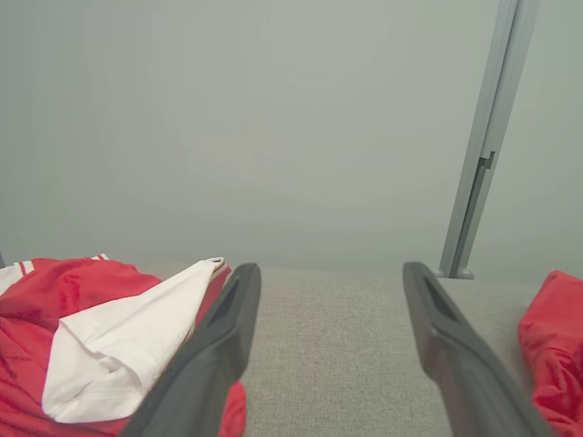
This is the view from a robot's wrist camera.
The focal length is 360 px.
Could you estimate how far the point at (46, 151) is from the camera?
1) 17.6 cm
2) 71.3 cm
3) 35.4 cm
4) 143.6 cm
2

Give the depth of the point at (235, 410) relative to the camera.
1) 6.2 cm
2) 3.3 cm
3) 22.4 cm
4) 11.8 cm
3

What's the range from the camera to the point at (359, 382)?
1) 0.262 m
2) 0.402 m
1

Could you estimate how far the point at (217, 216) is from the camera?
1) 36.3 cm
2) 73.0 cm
2

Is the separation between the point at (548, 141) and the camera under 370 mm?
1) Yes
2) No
2

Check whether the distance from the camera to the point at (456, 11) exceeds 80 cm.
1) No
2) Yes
1

